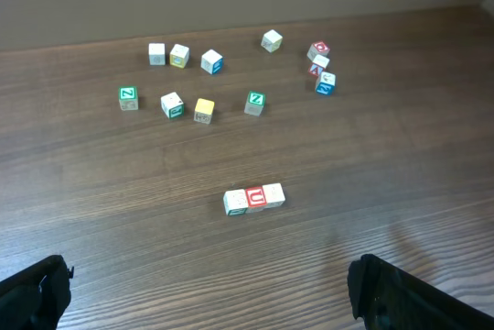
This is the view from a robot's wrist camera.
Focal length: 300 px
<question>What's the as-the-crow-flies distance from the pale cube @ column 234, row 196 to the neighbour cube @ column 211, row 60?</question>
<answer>286 mm.</answer>
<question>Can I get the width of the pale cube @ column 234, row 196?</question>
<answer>34 mm.</answer>
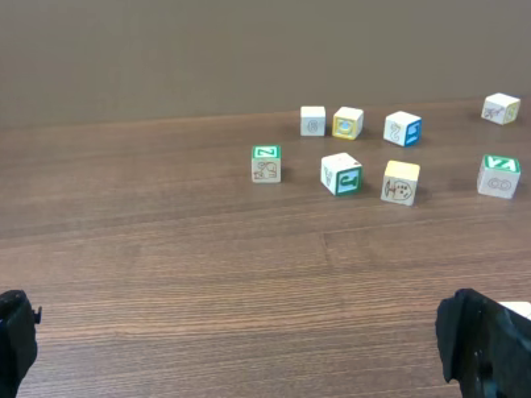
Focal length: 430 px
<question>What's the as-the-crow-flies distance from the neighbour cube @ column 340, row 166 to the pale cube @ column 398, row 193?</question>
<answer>60 mm.</answer>
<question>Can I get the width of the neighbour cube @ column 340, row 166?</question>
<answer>39 mm.</answer>
